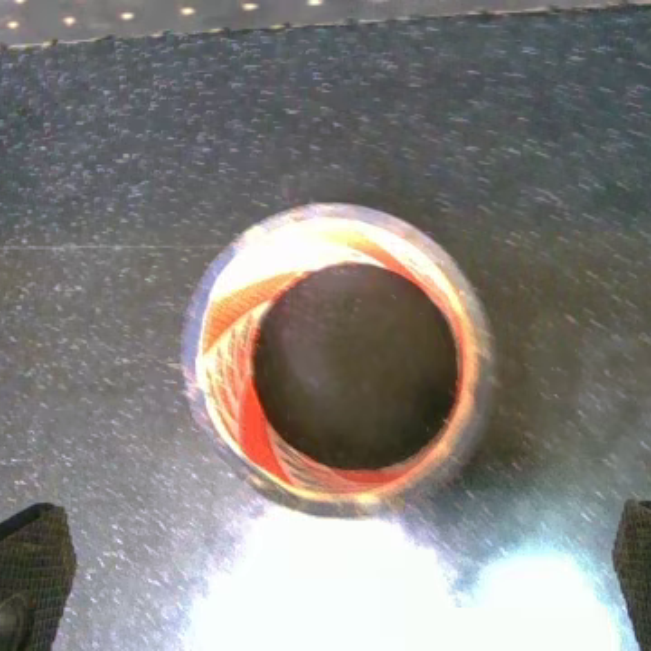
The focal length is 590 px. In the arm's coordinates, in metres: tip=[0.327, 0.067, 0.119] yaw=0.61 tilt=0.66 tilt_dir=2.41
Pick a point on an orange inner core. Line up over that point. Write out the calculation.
Orange inner core: at (235, 369)
Going straight down, the gripper lands at: (388, 474)
Gap right in the image: about -0.054 m
Gap up in the image: about 0.031 m
Image right, in the arm's axes = (cos(yaw), sin(yaw)) = (cos(0.61), sin(0.61)) = (0.820, 0.573)
Image up, in the arm's axes = (-sin(yaw), cos(yaw)) = (-0.573, 0.820)
Move = gap right * image right + gap up * image up = -0.054 * (0.820, 0.573) + 0.031 * (-0.573, 0.820) = (-0.062, -0.006) m
New position = tip + move = (0.327, 0.067) + (-0.062, -0.006) = (0.265, 0.061) m
Distance to move = sqrt((-0.062)^2 + (-0.006)^2) = 0.062 m
Already lined up (within 0.02 m)? 0.062 >= 0.02, so no
